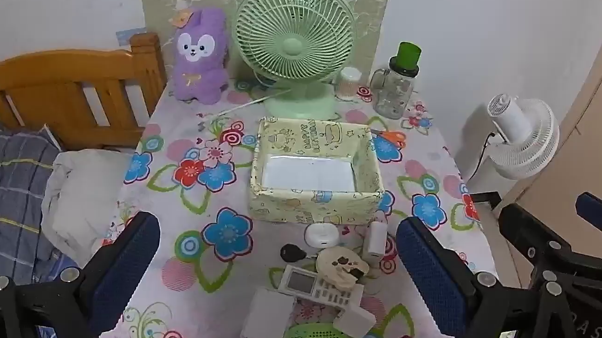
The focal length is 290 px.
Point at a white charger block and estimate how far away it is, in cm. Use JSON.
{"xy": [271, 309], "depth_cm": 32.8}
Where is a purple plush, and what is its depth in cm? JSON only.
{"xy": [201, 41], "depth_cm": 60.3}
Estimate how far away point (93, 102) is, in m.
0.78
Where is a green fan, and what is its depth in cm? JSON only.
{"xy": [294, 27], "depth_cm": 43.3}
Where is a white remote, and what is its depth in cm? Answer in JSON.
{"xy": [299, 282], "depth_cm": 37.0}
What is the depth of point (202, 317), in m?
0.34
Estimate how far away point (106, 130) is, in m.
0.84
